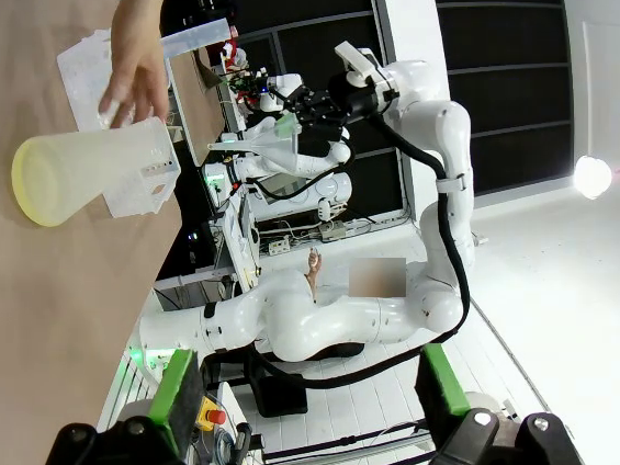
whats closer to the camera the flask at (94, 172) or pixel (281, 247)
Reply in plain English. It looks like the flask at (94, 172) is nearer.
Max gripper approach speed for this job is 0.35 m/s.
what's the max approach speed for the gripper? The max approach speed is 0.35 m/s.
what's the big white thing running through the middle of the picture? a robot arm
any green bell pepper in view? No, there's no green bell pepper in view.
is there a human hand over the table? yes, near the top left
